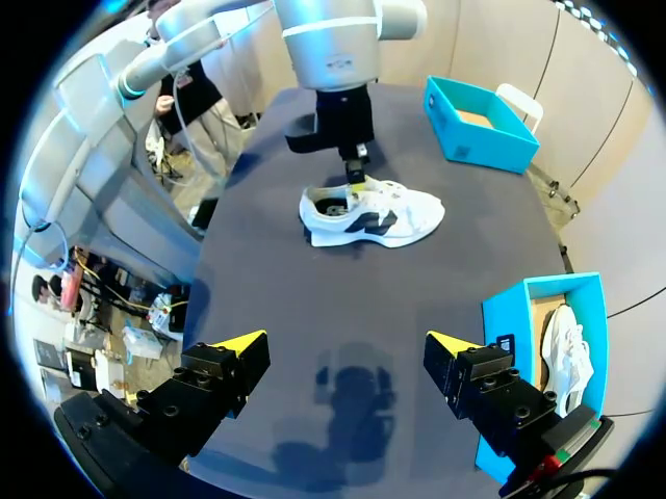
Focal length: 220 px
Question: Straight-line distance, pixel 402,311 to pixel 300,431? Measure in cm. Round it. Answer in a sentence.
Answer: The actual distance between pixel 402,311 and pixel 300,431 is close to 30 cm.

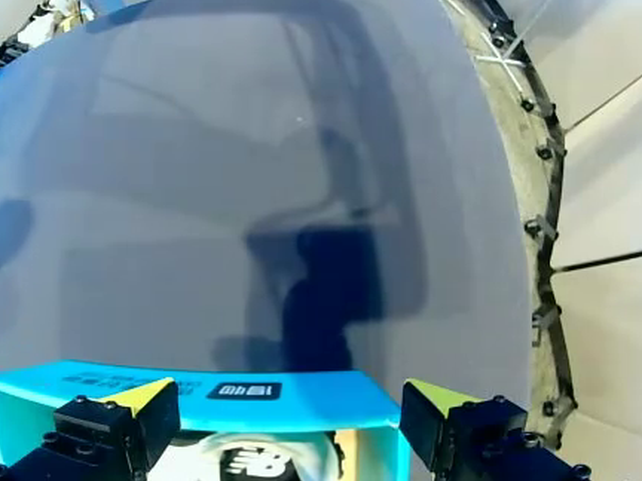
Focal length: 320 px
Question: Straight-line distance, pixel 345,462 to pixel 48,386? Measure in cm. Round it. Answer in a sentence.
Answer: The actual distance between pixel 345,462 and pixel 48,386 is close to 31 cm.

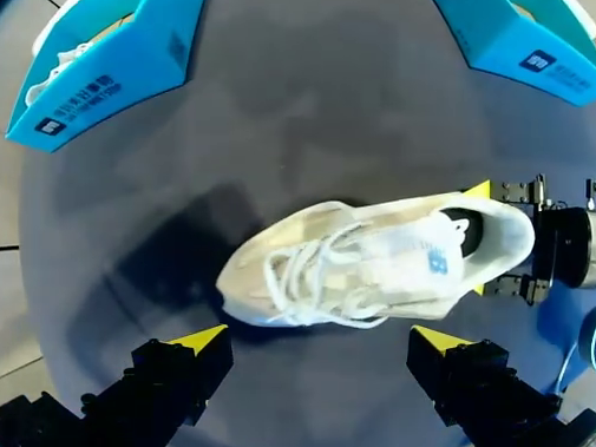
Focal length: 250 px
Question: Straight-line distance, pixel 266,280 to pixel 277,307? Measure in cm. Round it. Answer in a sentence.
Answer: The actual distance between pixel 266,280 and pixel 277,307 is close to 2 cm.

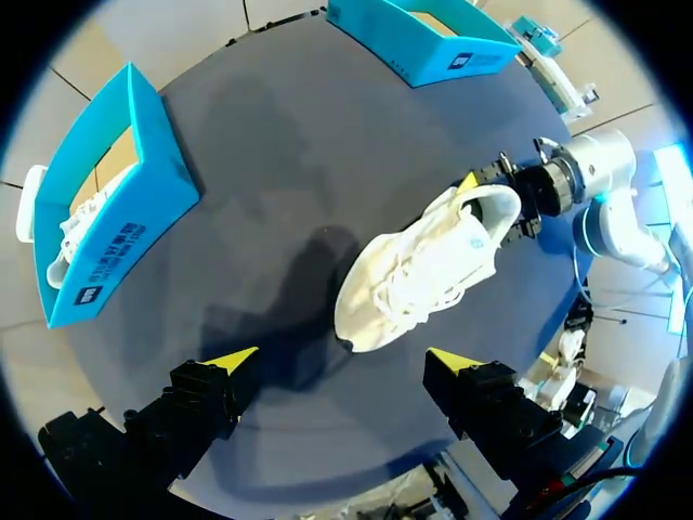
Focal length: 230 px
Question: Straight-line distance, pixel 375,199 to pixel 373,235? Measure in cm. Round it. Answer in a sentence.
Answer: The actual distance between pixel 375,199 and pixel 373,235 is close to 5 cm.

